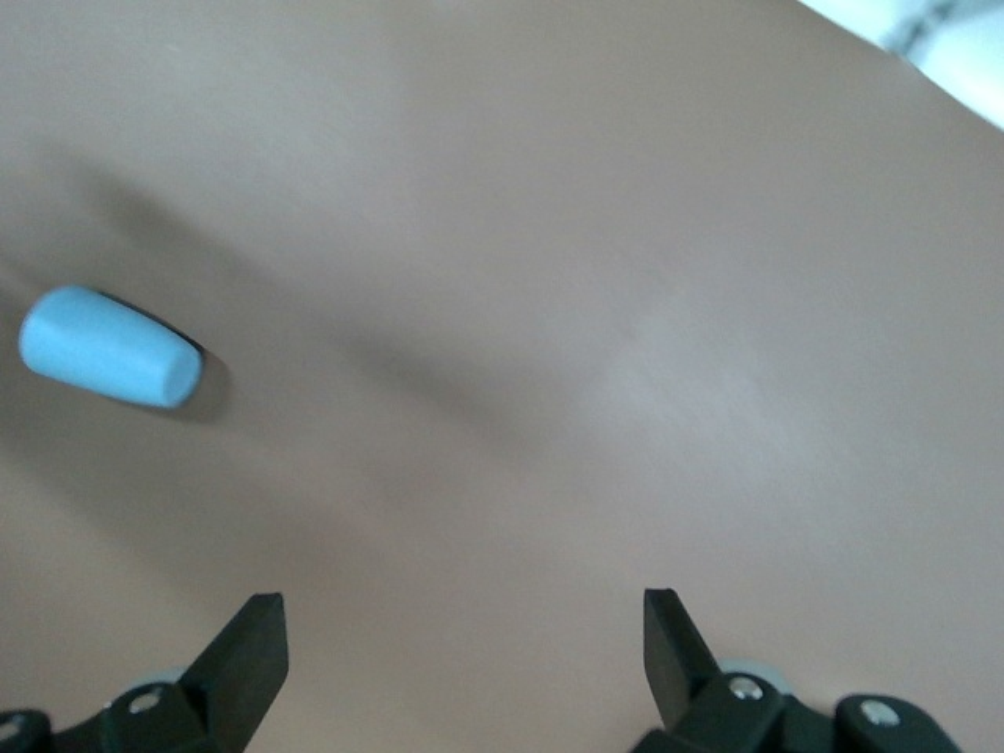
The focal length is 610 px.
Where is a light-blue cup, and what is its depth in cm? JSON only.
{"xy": [85, 341], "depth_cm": 45.9}
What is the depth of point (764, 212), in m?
0.461
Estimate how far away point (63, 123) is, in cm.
52.5
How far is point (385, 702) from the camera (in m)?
0.508
